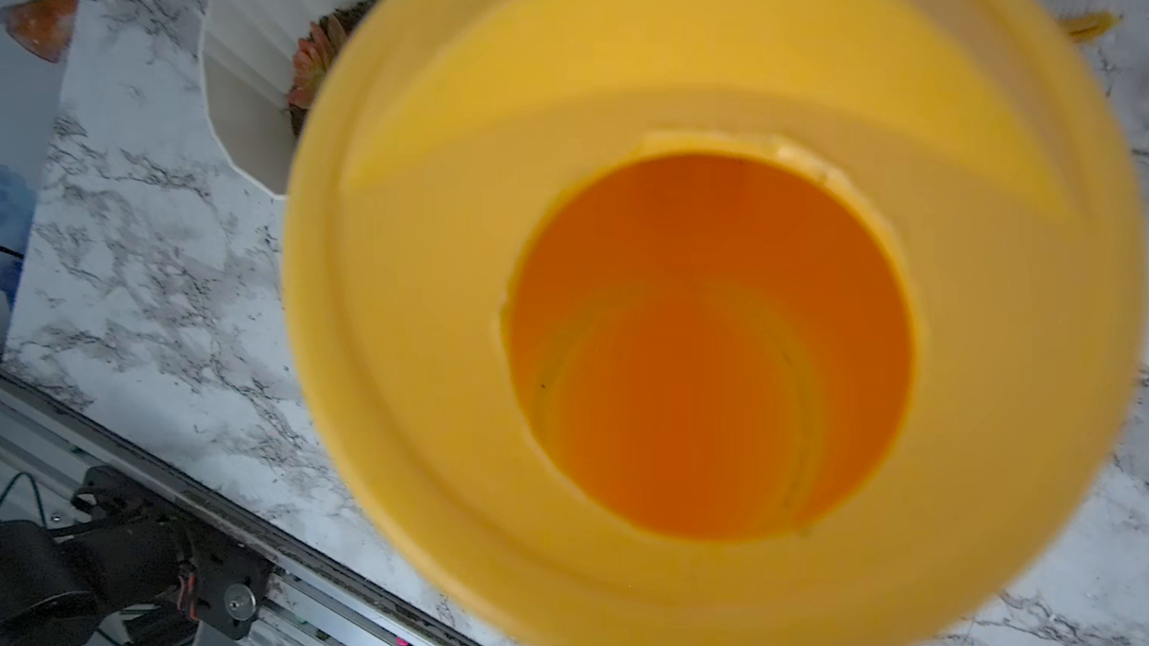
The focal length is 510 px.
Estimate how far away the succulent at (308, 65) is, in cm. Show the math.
Real span ≈ 5.4 cm
Edge pixels: (288, 103), (336, 15)
Apparent span = √((336 − 288)² + (103 − 15)²) = 100 px
Distance from the camera = focal length × real span ÷ apparent span = 510 × 5.4 ÷ 100 = 27.5 cm
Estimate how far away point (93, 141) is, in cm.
44.8
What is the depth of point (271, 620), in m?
0.437
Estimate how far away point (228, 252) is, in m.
0.429
